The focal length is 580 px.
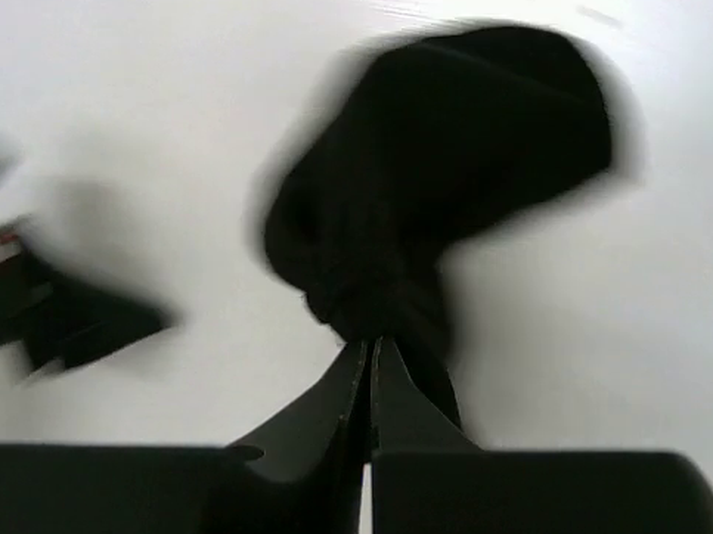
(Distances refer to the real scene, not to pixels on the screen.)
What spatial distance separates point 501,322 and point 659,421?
0.13 metres

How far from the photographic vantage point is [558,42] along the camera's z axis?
13.82 inches

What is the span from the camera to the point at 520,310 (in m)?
0.39

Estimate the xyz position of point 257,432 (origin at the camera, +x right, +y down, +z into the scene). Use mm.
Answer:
(-15, 25, 87)

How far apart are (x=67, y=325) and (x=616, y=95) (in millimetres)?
390

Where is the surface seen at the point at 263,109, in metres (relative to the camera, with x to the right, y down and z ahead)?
(-0.065, -0.110, 0.414)

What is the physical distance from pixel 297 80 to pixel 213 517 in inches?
15.67

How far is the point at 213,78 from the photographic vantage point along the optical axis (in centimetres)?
42.1

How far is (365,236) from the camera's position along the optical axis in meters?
0.14

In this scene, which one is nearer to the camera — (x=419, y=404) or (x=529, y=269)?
(x=419, y=404)

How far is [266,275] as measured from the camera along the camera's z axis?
439 mm

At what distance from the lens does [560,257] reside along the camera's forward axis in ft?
1.24

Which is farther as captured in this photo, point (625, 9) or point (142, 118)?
point (142, 118)

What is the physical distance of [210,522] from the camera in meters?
0.03

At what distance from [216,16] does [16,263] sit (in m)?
0.21

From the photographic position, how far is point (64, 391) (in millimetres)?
511

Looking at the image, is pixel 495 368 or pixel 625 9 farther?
pixel 495 368
